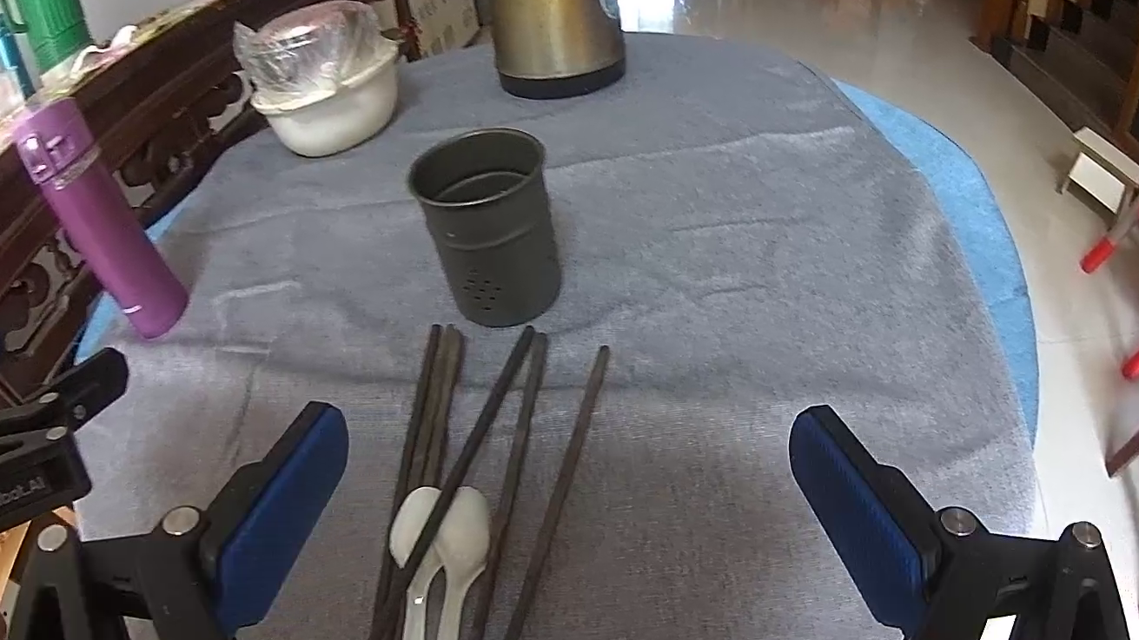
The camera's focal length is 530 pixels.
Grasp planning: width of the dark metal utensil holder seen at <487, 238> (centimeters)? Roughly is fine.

about 7 cm

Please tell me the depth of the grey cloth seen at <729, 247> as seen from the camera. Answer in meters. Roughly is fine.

about 0.37 m

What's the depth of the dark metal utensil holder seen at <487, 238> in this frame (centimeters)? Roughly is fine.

about 30 cm

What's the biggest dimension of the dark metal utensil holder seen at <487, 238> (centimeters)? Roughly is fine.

about 12 cm

